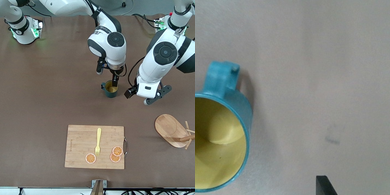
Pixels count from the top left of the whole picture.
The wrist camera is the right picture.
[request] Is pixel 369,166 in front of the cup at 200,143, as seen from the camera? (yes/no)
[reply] No.
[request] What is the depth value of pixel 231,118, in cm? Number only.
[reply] 24.4
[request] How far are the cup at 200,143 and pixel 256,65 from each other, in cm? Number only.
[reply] 11.2
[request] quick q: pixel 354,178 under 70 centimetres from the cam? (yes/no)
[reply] Yes.
